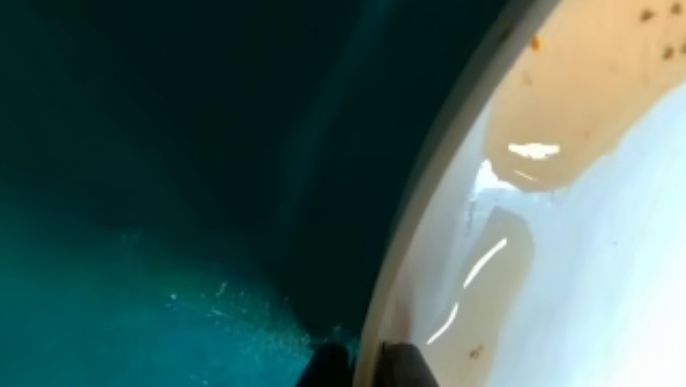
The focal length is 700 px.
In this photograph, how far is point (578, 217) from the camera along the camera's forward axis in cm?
9.4

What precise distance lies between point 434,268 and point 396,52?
31mm

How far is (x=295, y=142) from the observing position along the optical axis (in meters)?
0.084

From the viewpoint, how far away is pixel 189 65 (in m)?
0.077

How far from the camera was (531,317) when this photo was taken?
0.335 feet

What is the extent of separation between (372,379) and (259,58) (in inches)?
1.82

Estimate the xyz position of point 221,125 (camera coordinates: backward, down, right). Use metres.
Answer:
(-0.081, -0.008, -0.014)

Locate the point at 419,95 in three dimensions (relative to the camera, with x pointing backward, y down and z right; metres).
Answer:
(-0.082, -0.012, 0.009)

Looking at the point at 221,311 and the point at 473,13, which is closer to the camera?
the point at 473,13

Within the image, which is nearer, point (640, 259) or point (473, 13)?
point (473, 13)

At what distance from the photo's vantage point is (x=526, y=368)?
0.352ft

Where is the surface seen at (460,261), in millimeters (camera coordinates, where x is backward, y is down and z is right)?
(-94, 9, 16)

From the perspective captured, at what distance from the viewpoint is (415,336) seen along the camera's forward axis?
3.90 inches

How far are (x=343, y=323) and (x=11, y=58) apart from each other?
55 millimetres

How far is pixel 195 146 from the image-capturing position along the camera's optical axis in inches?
3.26

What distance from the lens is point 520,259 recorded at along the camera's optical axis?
9.6 cm

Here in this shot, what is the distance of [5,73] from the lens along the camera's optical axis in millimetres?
75

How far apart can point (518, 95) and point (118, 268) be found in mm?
55

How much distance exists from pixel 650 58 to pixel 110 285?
0.075m
